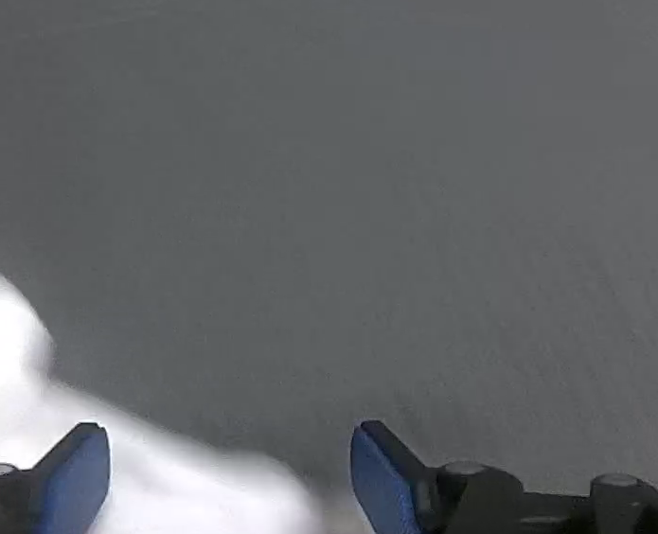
Prompt: Could you tell me how far apart the spot at (x=405, y=244) and the spot at (x=152, y=504) really are (meters)? Roughly is fine. Format: JSON
Response: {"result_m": 0.12}

Prompt: how far between the spot at (x=648, y=217) and the spot at (x=557, y=244)
[meters] Roughly is fine. Format: JSON
Response: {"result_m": 0.05}

Prompt: Is the distance from the camera to the spot at (x=648, y=217) smaller than the distance from the camera to the spot at (x=152, y=504)? Format: JSON
Response: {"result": false}

Prompt: How far off is the spot at (x=560, y=372) from whoever took this picture (meters)? Roughly is fine. Format: JSON
Response: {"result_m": 0.22}

Prompt: Checking: how far is the spot at (x=557, y=244) from my camera right now (meters)? Roughly is fine. Format: JSON
Response: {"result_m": 0.24}

Prompt: What's the range from the camera to the spot at (x=405, y=244) (meters)? Roughly is fine. Format: JSON
Response: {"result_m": 0.24}

Prompt: please estimate depth for the spot at (x=358, y=247)
[meters] Roughly is fine. Format: JSON
Response: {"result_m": 0.24}

Prompt: What's the camera's distance to the spot at (x=480, y=152) (meters)? Roughly is fine. Format: JSON
Response: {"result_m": 0.26}

